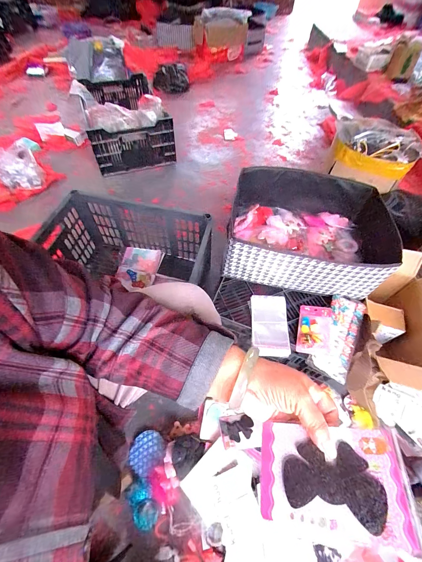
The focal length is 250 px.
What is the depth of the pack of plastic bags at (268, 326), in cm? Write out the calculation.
Edge pixels: (269, 295), (271, 357)
Physical size ~ 16.3 cm
Size in the image = sqrt((271 - 269)**2 + (357 - 295)**2) = 62 px
Distance from the camera = focal length * physical size / size in the image = 250 * 16.3 / 62 = 65.7 cm
